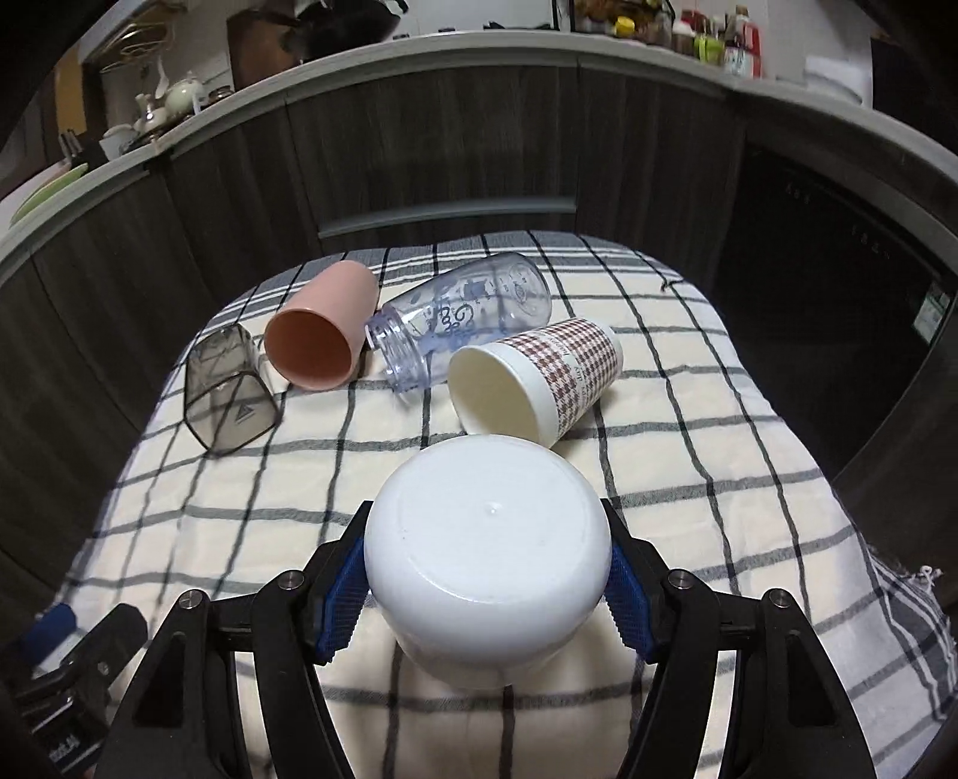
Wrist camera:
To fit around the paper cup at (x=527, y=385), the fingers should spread 2.3 in.
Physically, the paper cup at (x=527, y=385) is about 4.1 in in length.
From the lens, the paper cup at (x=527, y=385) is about 6.4 in away.
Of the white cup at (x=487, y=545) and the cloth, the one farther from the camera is the cloth.
